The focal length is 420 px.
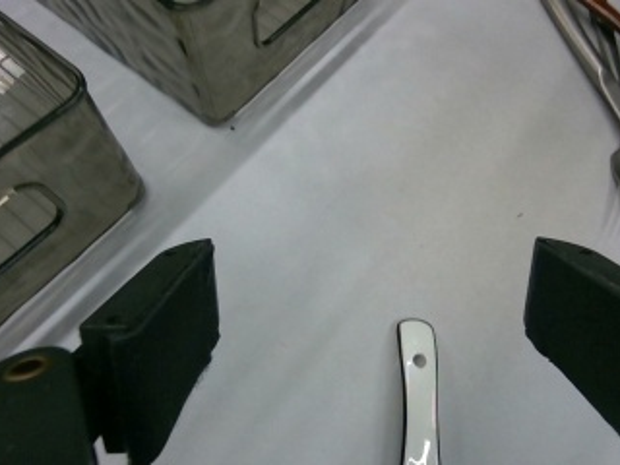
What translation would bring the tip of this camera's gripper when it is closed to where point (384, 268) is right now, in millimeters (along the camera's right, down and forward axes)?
(19, 10, 92)

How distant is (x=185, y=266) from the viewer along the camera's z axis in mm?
84

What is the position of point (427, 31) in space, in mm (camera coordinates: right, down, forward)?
(74, -127, 260)

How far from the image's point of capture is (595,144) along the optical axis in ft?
0.776

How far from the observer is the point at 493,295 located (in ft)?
0.661

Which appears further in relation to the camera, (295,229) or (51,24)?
(51,24)

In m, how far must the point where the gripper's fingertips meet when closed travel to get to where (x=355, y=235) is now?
0.097

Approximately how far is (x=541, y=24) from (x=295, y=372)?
0.270 metres

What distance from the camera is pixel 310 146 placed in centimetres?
22.6

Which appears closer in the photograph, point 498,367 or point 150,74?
point 498,367

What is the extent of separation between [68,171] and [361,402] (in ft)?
0.487

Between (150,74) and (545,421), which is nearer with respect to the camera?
(545,421)

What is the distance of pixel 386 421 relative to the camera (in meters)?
0.180

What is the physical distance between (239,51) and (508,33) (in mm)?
181

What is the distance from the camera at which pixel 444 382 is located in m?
0.186

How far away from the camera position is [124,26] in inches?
7.79

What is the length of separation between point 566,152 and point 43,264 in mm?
272

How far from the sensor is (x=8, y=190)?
0.143 meters

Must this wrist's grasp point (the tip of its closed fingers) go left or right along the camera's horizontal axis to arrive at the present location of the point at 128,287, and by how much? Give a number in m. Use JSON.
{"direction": "left", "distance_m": 0.050}

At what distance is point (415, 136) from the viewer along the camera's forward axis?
232mm

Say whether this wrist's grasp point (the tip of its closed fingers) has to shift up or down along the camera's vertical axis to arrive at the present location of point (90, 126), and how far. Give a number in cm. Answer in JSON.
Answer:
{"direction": "up", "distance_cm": 4.5}

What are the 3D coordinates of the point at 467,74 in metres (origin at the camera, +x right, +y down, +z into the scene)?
(0.097, -0.096, 0.250)

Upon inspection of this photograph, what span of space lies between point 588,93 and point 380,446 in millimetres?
240

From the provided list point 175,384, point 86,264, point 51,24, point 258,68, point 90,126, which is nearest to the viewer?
point 175,384

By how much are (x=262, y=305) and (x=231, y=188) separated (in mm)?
61

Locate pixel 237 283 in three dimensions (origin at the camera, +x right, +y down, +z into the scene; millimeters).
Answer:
(-33, 24, 199)

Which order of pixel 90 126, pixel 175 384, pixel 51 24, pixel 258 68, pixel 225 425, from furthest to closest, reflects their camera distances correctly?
pixel 51 24 > pixel 258 68 > pixel 225 425 > pixel 90 126 > pixel 175 384
